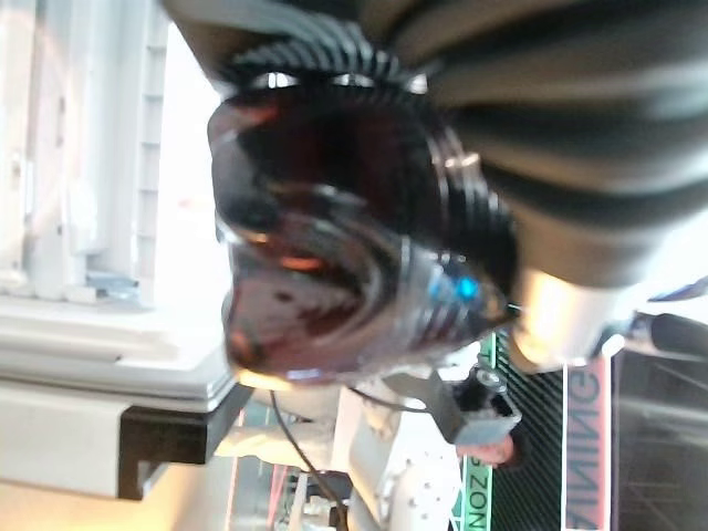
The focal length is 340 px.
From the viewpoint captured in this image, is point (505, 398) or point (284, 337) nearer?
point (284, 337)

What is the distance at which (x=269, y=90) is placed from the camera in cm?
7.5

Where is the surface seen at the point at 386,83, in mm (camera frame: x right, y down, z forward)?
(6, -43, 73)

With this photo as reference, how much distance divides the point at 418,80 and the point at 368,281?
4.2cm

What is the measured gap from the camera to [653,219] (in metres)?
0.05

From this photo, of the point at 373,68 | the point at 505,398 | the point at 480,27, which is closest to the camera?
the point at 480,27

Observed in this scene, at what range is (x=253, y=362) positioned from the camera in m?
0.07

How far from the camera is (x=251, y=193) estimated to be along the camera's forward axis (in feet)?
0.24

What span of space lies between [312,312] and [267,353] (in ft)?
0.04

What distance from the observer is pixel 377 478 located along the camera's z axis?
20.2 centimetres

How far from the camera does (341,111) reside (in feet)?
0.24

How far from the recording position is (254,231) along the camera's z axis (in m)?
0.07

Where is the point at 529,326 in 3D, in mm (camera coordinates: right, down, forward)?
(42, 11, 86)

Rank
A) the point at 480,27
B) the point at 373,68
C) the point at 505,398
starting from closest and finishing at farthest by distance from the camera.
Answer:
the point at 480,27 → the point at 373,68 → the point at 505,398

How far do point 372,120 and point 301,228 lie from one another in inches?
1.08

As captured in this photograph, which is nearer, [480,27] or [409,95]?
[480,27]

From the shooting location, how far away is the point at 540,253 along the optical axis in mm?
69

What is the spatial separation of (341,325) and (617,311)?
0.196ft

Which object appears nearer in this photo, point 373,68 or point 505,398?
point 373,68

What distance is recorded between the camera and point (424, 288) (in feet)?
0.26

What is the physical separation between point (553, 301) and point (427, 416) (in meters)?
0.13

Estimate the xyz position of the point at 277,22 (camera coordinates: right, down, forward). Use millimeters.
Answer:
(-15, -47, 62)
